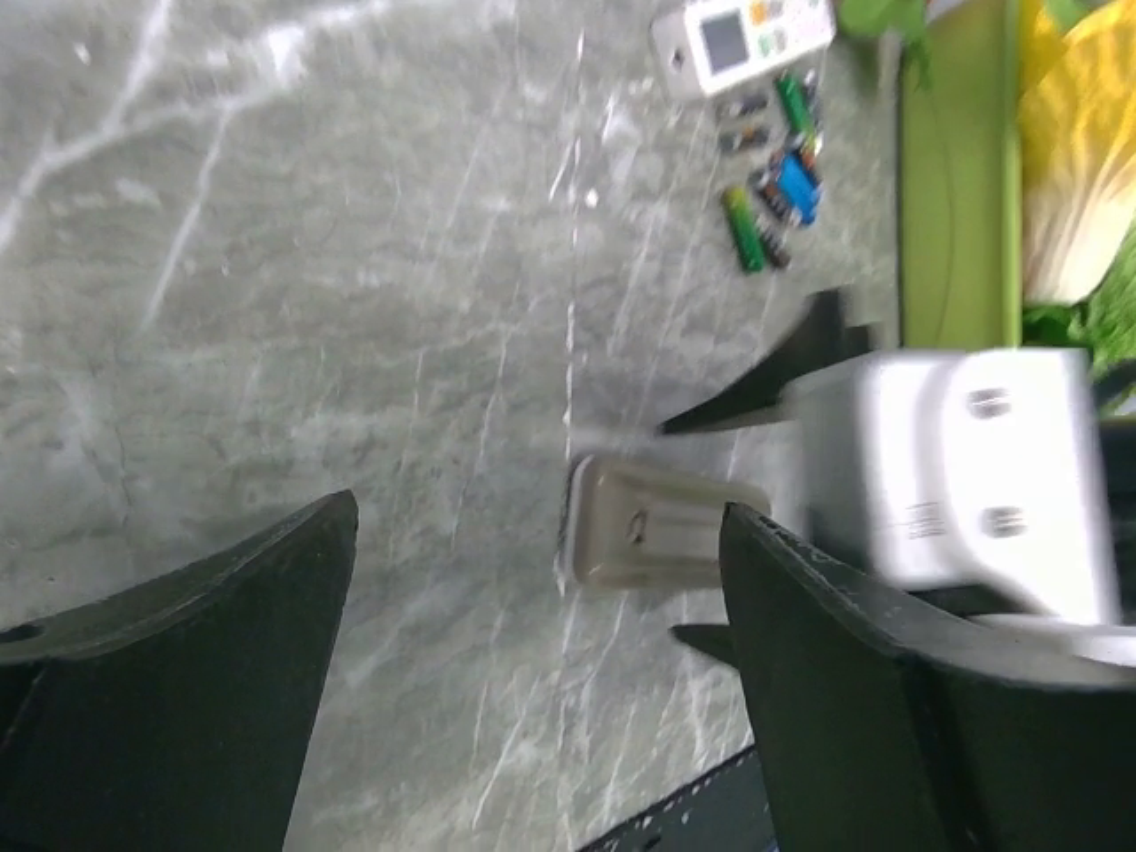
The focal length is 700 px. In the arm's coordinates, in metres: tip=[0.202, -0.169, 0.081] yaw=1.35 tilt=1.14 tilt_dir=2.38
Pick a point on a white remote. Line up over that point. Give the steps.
White remote: at (716, 45)
Spot straight below the gripper: (356, 492)
Offset right in the image ~ 0.150 m
Offset up in the image ~ 0.184 m
Image right, in the arm's axes = (cos(yaw), sin(yaw)) = (cos(1.35), sin(1.35)) = (0.219, 0.976)
Image up, in the arm's axes = (-sin(yaw), cos(yaw)) = (-0.976, 0.219)
Move = offset right * image right + offset up * image up = 0.150 * (0.219, 0.976) + 0.184 * (-0.976, 0.219) = (-0.147, 0.187) m
New position = tip + move = (0.202, -0.169) + (-0.147, 0.187) = (0.055, 0.018) m
Length of the move = sqrt((-0.147)**2 + 0.187**2) = 0.238 m
Lined up before moving (within 0.02 m)? 0.238 >= 0.02, so no
